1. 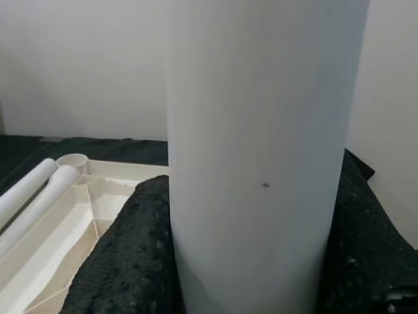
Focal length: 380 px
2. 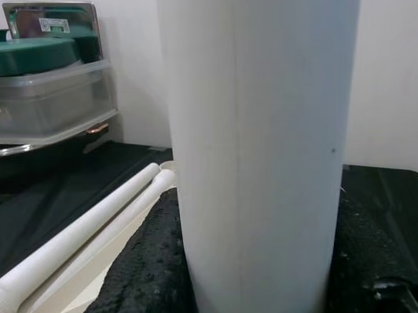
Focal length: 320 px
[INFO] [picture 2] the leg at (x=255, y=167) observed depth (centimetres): 5.3
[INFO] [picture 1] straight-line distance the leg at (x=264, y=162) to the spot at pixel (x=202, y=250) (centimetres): 1.9
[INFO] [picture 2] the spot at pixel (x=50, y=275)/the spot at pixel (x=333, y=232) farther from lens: spot at pixel (x=50, y=275)
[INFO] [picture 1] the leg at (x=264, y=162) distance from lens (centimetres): 5.7
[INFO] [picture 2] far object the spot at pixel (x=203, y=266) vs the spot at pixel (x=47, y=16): spot at pixel (x=47, y=16)
